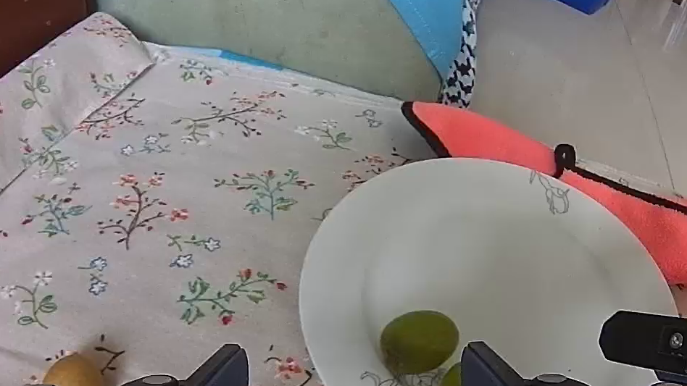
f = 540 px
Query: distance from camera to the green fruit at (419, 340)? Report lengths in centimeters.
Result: approximately 22.7 centimeters
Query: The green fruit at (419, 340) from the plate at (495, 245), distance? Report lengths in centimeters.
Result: approximately 9.7 centimeters
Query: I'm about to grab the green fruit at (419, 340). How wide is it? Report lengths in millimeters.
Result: approximately 34 millimeters
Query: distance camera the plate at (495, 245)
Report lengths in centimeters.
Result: approximately 30.0 centimeters
